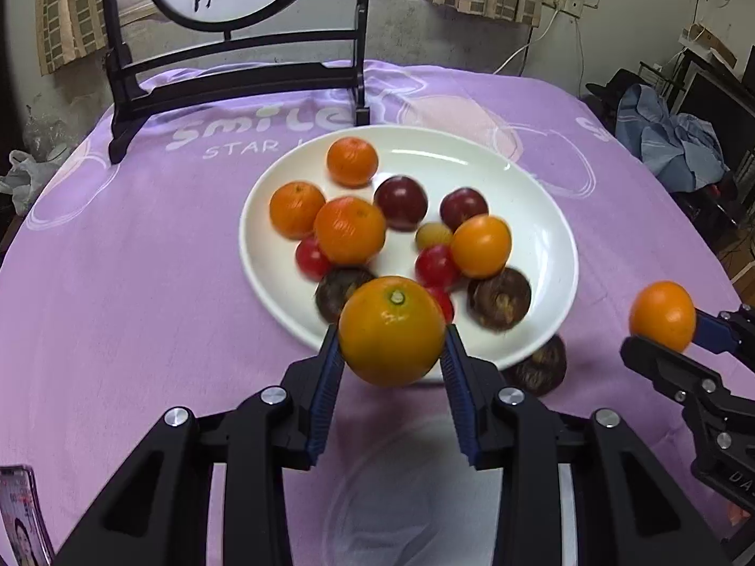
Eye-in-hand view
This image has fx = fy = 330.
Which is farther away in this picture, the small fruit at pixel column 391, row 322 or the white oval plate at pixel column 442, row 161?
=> The white oval plate, it's more distant.
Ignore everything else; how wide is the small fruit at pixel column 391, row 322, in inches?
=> Best guess: 1.4 inches.
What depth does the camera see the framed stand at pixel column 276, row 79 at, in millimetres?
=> It's about 371 millimetres away.
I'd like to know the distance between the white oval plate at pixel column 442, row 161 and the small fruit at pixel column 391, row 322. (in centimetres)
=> ~25.5 centimetres
